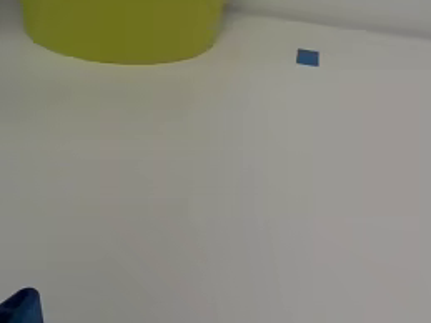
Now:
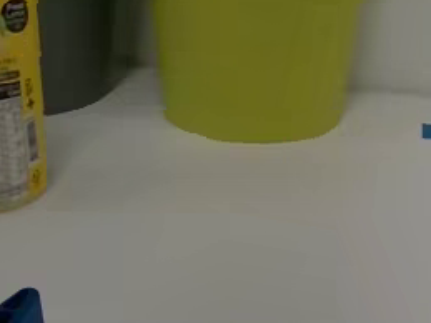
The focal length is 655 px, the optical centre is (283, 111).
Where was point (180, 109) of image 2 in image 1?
[42, 25]
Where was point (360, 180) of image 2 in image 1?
[232, 104]
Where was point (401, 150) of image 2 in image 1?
[276, 75]
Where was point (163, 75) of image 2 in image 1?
out of view
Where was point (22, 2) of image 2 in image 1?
out of view
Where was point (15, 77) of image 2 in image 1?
out of view
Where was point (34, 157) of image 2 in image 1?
out of view
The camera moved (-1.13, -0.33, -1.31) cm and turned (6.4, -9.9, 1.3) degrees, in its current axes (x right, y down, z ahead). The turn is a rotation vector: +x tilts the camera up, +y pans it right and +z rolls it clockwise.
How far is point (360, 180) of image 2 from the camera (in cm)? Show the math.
In image 1: (232, 104)
Lens distortion: small
With the camera's turn undone = (232, 104) rotated by (-6.4, 9.9, -1.3) degrees = (346, 177)
Parallax in x = 346 − 360 = -14 px
Pixels from centre = 346 − 283 = 63 px
Depth = (focal length × move right − pixels from centre × move ahead) / parallax = (655 × (-1.13) − 63 × (-1.31)) / (-14) = (-740.15 − (-82.53)) / (-14) = -657.62 / (-14) = 47.0 cm
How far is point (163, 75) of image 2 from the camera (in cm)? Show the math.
In image 1: out of view, so can't triangulate
Depth by eye ≈ 54.9 cm
